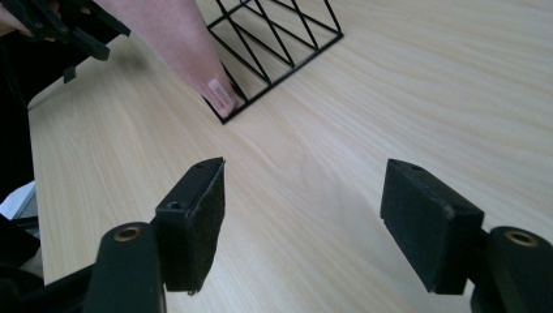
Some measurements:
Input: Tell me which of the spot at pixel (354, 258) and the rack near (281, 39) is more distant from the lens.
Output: rack near (281, 39)
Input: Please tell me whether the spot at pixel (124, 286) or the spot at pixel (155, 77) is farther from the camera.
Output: spot at pixel (155, 77)
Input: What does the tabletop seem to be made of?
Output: It seems to be made of light wood or a wood-look laminate.
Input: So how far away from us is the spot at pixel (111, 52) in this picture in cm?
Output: 48.1
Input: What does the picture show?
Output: It shows a robot gripper's view of a light table, with a pinkish object at the corner of a black wire rack.
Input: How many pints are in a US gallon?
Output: There are eight pints in a US gallon.
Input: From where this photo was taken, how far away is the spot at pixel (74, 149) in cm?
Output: 36.1
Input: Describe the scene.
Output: A pale, wood-grained table fills most of the view, with a black wire rack near the top. A pinkish object with a small pale label is at the rack's corner, next to another dark gripper at the upper left. Two black gripper fingers reach in from the bottom of the frame.
